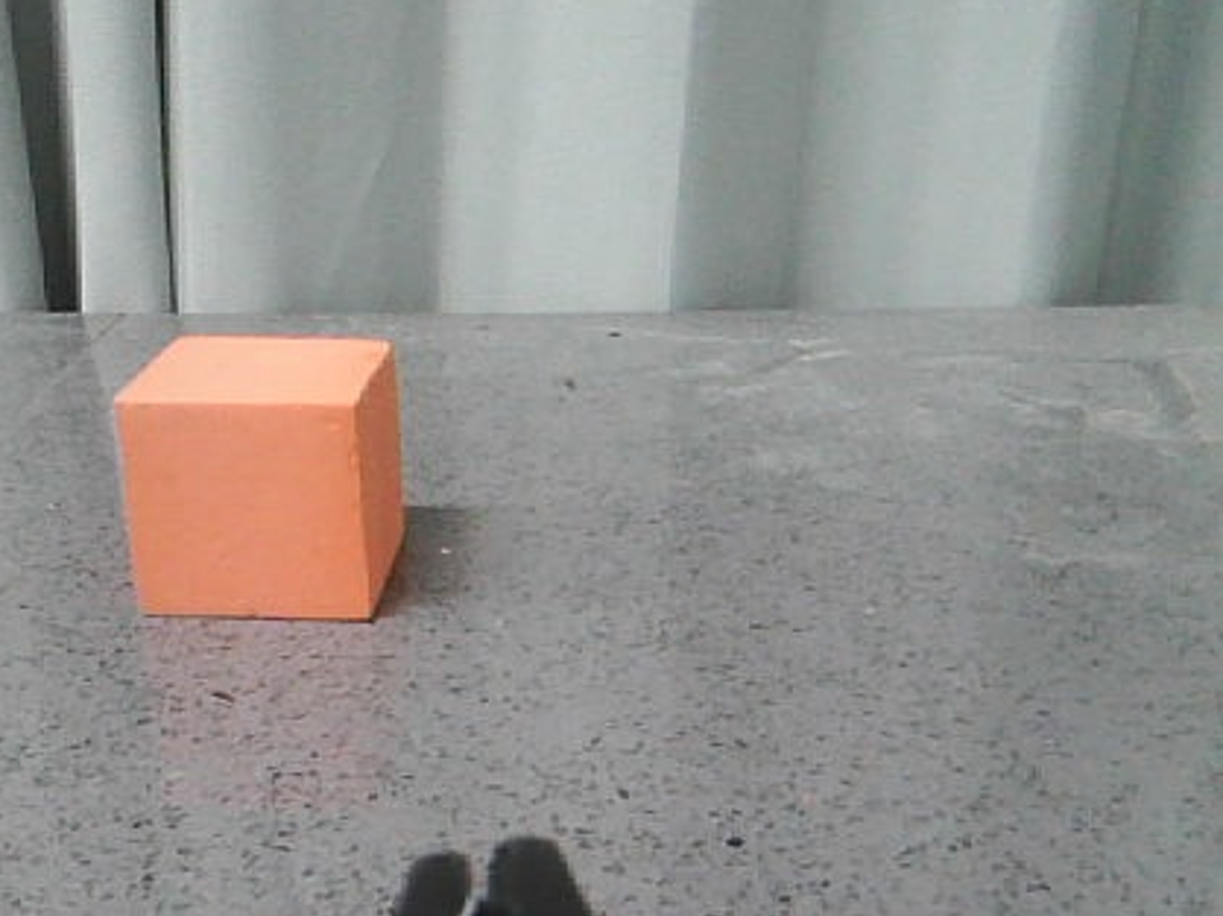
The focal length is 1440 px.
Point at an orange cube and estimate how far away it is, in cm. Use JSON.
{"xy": [264, 481], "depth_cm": 35.9}
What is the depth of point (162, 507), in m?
0.36
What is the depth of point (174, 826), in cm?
29.0
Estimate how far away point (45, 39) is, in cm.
64.2
